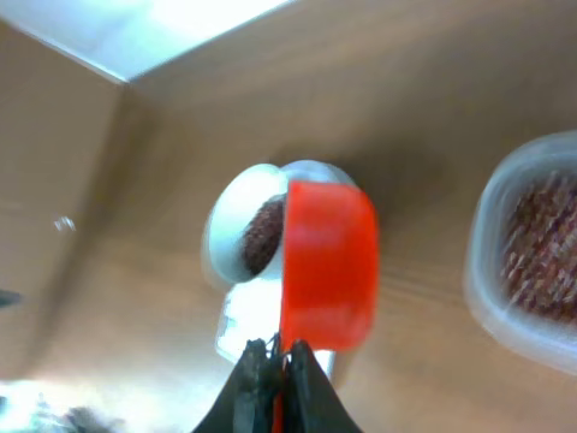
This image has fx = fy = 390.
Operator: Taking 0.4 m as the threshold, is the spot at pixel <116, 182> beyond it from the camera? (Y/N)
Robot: Y
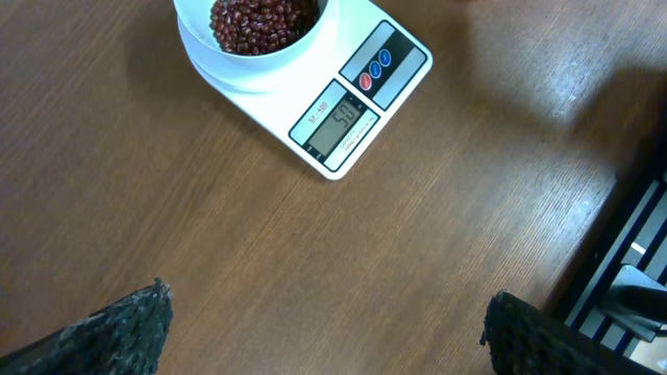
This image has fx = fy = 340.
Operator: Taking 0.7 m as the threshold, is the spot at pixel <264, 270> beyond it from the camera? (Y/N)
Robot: N
